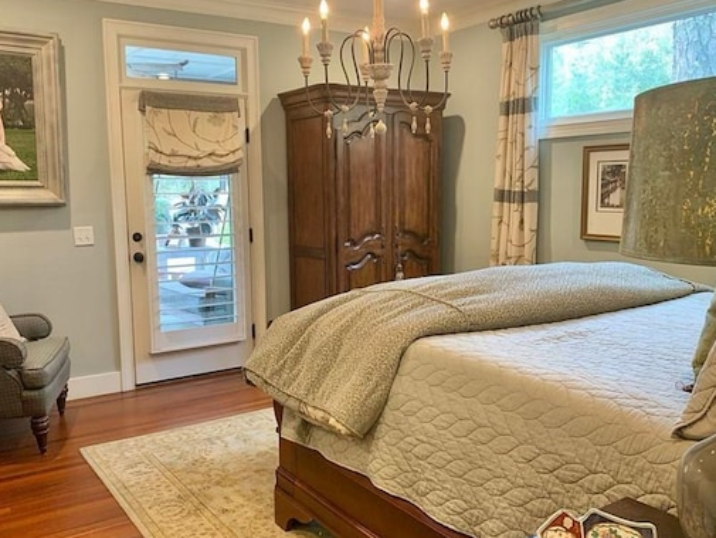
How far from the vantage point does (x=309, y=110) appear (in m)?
4.59

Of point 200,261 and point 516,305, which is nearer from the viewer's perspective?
point 516,305

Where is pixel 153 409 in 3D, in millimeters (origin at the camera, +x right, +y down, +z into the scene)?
(-1240, 852, 4076)

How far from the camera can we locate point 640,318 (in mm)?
2543

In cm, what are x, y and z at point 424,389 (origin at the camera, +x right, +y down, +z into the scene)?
(20, 36, 203)

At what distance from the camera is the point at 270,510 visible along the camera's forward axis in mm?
2733

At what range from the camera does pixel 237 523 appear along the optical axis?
2.61m

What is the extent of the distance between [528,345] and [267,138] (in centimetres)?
326

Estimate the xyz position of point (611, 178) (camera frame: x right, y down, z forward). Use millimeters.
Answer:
(1518, -542, 4127)

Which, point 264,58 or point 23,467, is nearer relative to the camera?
point 23,467

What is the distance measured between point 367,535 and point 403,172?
121 inches

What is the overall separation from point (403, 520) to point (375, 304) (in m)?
0.73

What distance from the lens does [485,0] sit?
15.8 ft

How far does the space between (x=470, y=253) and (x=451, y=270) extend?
248mm

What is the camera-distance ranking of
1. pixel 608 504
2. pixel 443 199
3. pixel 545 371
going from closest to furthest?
pixel 608 504 < pixel 545 371 < pixel 443 199

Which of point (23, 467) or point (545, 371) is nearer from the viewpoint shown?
point (545, 371)

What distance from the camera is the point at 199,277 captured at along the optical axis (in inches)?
187

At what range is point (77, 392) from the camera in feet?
14.3

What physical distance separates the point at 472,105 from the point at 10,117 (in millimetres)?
3115

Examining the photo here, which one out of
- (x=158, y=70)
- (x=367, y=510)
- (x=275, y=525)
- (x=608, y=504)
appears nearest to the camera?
(x=608, y=504)

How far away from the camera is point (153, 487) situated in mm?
2972

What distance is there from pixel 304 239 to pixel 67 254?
157 cm

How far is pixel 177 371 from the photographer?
4721 millimetres
